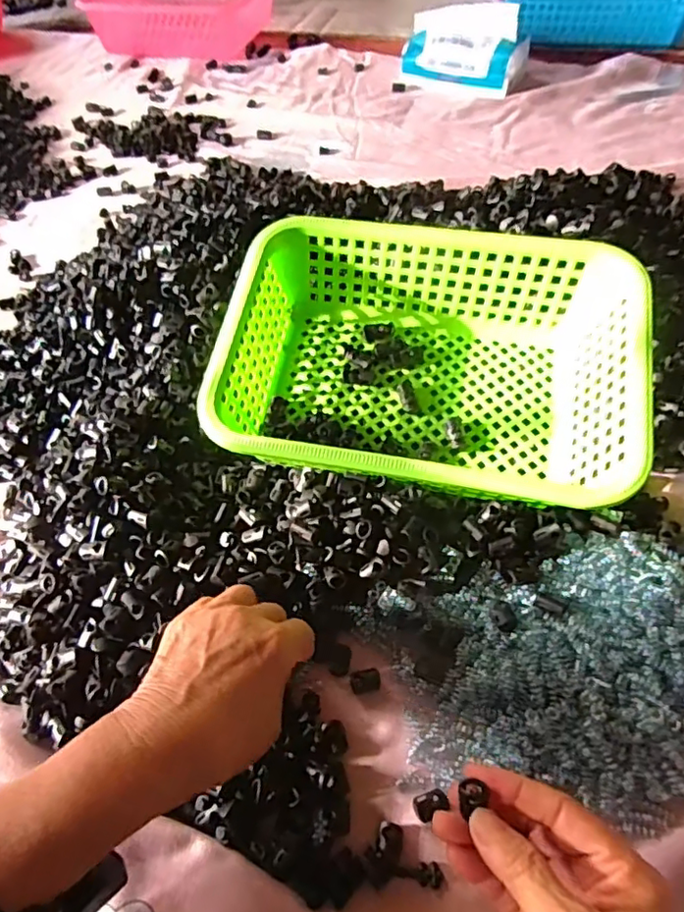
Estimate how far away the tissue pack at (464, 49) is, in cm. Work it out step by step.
Opposite edges: (401, 51), (529, 51)
Actual size ~ 18.0 cm
Size in the image = 529 - 401 = 128 px
Focal length ~ 580 px
Depth = focal length * actual size / size in the image = 580 * 18.0 / 128 = 81.6 cm
